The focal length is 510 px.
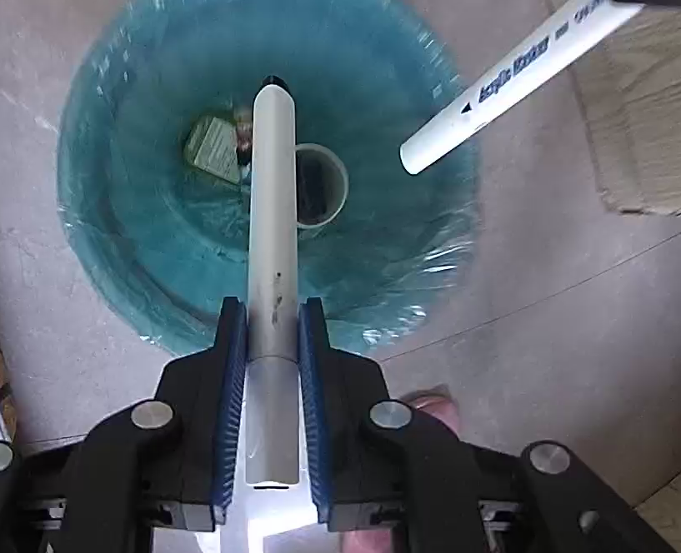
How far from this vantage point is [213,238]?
50.8cm

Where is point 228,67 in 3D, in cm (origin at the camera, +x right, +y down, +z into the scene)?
(-9.3, -17.6, 40.3)

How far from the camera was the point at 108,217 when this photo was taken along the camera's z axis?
0.944 feet

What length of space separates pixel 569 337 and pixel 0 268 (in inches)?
27.48

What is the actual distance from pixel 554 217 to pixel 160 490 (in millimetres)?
624

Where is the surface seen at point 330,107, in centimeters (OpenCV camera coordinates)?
(-0.7, -14.9, 44.1)

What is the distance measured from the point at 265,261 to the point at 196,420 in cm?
5.6

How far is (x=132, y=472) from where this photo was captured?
6.7 cm

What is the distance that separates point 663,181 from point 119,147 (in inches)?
21.63

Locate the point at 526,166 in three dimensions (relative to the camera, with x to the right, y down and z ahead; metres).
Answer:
(0.230, -0.127, 0.591)

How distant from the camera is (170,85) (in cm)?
36.7

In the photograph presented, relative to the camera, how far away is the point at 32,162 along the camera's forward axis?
46.5 centimetres

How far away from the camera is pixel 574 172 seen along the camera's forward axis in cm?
60.8

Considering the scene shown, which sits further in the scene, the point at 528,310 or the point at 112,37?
the point at 528,310

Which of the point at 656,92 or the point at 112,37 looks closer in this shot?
the point at 112,37

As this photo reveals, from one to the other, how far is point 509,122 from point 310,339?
55.2cm

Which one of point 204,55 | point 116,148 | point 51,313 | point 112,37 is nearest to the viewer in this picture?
point 112,37

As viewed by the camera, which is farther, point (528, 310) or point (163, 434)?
point (528, 310)

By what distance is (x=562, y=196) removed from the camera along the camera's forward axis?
1.995 feet

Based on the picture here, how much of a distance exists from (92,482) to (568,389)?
69.7 cm

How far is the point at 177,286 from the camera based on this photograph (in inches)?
13.28

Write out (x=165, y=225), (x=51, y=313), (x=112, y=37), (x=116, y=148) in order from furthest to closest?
(x=51, y=313) > (x=165, y=225) > (x=116, y=148) > (x=112, y=37)

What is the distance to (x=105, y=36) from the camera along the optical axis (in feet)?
0.770
